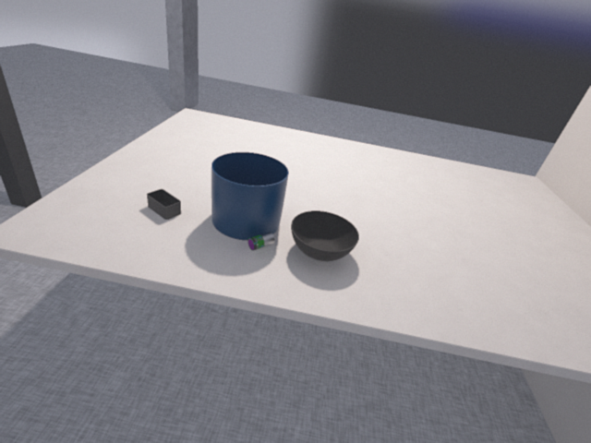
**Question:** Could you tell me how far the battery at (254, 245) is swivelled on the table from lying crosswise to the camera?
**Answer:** 37 degrees.

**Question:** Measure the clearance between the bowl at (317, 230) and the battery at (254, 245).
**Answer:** 47 mm.

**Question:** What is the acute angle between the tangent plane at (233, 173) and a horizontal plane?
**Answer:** 89 degrees.

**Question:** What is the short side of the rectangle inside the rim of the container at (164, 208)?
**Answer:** 47 mm.

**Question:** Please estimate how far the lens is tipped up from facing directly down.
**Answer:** 56 degrees.

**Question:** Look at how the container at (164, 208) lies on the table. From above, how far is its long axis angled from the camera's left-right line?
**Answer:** 38 degrees.

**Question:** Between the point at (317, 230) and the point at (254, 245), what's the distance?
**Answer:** 195 mm.

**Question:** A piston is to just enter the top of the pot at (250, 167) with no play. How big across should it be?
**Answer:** 193 mm.

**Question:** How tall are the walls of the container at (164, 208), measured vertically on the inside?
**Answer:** 38 mm.

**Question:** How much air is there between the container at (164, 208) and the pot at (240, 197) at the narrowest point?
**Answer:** 83 mm.

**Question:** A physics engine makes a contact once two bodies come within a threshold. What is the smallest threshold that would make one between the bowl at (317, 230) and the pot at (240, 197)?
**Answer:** 44 mm.

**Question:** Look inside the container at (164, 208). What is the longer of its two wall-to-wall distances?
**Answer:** 86 mm.

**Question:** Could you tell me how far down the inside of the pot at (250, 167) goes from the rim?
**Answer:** 161 mm.

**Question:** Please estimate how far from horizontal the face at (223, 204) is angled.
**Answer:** 89 degrees.

